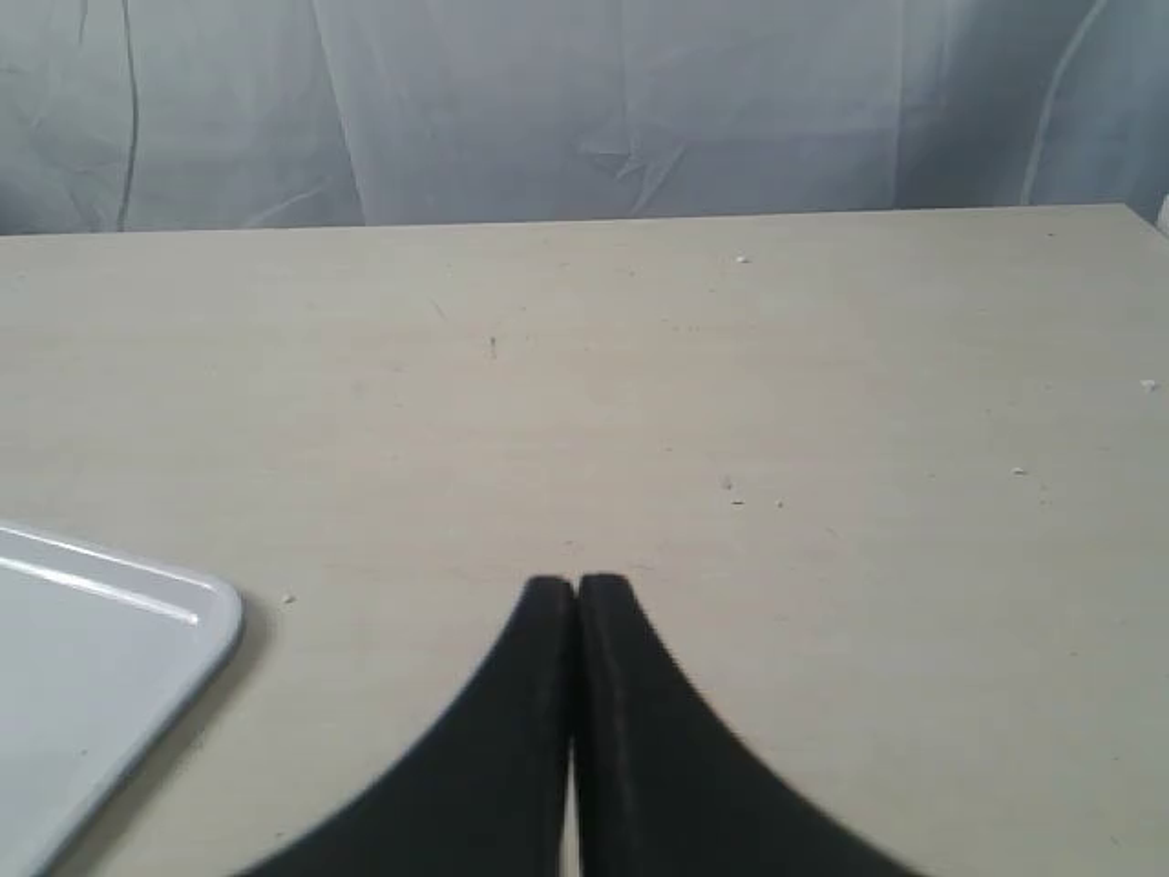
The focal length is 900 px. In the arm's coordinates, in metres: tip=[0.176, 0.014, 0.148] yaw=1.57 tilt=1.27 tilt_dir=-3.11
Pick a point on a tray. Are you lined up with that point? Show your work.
Tray: at (110, 640)
Going straight down, the gripper lands: below the picture
Gap right in the picture ~ -0.192 m
Gap up in the picture ~ 0.145 m
Picture right, in the arm's axes = (cos(yaw), sin(yaw)) = (cos(1.57), sin(1.57)) = (0.001, 1.000)
Picture up, in the arm's axes = (-sin(yaw), cos(yaw)) = (-1.000, 0.001)
Move = gap right * picture right + gap up * picture up = -0.192 * (0.001, 1.000) + 0.145 * (-1.000, 0.001) = (-0.145, -0.192) m
Target = tip + move = (0.176, 0.014) + (-0.145, -0.192) = (0.031, -0.178) m
Length of the move = sqrt((-0.145)**2 + (-0.192)**2) = 0.241 m
Lined up (within 0.02 m)? 0.241 >= 0.02, so no
